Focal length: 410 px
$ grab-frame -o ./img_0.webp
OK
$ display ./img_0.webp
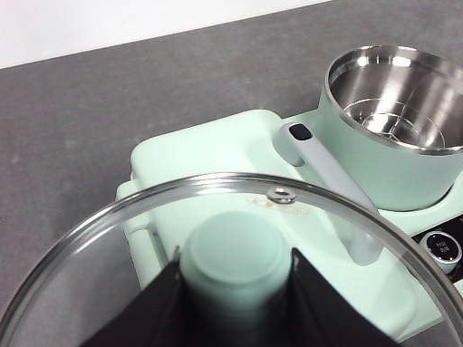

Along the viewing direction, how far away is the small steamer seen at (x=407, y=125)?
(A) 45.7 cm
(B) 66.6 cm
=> A
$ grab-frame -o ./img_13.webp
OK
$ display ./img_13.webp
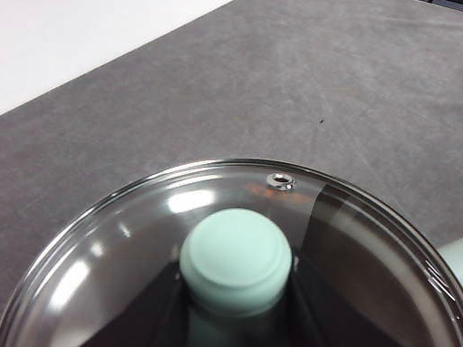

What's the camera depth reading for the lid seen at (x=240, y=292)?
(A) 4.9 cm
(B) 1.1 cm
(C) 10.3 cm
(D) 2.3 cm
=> C
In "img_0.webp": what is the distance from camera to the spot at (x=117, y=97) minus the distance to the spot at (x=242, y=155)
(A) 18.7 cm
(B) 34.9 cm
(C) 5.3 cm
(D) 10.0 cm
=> A
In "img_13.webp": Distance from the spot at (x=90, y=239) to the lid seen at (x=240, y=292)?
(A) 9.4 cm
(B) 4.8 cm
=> A
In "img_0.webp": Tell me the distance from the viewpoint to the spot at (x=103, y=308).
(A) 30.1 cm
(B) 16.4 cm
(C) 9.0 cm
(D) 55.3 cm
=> B
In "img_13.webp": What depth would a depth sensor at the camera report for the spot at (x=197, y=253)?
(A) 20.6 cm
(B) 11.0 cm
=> B
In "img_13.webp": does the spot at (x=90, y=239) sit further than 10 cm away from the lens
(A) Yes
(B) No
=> A
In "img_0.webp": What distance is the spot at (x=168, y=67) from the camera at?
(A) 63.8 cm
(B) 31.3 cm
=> A
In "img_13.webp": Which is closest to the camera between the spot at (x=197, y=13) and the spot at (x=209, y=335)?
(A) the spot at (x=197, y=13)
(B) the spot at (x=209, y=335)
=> B
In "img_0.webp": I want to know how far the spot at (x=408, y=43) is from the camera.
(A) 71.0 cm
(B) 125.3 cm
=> A
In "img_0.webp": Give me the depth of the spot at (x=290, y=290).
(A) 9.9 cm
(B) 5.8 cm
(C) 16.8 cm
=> A
